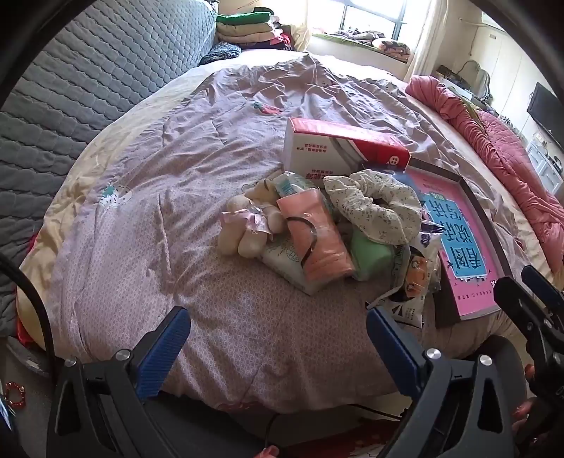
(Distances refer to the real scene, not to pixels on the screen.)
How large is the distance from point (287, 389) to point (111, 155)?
476 millimetres

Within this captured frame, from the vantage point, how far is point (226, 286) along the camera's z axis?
8.12 inches

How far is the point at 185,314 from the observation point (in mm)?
104

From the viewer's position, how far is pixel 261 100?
459 mm

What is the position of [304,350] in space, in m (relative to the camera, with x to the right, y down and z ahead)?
(0.023, 0.096, 0.184)

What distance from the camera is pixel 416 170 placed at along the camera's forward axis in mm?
355

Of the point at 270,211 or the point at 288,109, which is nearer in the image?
the point at 270,211

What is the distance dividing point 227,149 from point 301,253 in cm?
23.6

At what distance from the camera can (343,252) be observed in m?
0.19

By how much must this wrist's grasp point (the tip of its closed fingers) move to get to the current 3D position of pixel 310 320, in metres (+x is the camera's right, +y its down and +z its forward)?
(0.030, 0.036, 0.067)

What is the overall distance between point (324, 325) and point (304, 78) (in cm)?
70.3

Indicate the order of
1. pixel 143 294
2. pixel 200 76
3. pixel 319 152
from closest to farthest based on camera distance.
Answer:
pixel 143 294, pixel 319 152, pixel 200 76

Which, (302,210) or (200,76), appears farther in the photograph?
(200,76)

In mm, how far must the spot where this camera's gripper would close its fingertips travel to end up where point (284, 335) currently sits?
75

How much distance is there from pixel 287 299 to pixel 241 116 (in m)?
0.40

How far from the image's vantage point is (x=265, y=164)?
0.32m

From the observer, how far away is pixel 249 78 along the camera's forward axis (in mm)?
516

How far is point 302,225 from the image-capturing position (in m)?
0.20

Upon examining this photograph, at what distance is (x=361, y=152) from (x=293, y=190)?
0.12 m

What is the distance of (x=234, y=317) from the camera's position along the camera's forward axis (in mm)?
192

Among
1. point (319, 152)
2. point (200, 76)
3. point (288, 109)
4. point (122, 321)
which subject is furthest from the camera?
point (200, 76)

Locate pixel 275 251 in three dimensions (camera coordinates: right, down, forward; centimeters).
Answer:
(-0.5, 0.5, 21.7)

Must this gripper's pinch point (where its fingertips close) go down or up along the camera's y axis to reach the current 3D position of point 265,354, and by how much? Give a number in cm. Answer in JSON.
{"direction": "down", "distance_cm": 6.4}

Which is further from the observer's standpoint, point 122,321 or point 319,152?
point 319,152

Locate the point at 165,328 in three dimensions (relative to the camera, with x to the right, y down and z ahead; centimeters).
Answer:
(-5.2, 3.8, 8.4)

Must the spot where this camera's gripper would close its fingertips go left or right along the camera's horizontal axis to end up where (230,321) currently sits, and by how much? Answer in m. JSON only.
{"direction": "left", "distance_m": 0.046}
